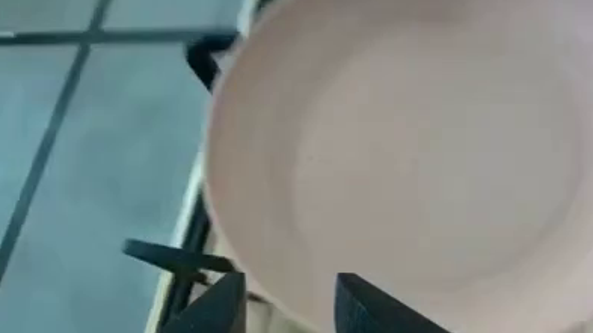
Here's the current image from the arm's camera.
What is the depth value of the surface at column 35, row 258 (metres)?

1.75 m

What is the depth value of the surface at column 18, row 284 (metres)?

1.72 m

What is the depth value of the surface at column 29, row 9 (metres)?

2.42 m

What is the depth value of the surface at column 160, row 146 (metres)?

1.79 m

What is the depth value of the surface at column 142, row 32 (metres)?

2.08 m

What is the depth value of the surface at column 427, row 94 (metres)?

0.28 m

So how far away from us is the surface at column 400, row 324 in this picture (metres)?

0.08 m

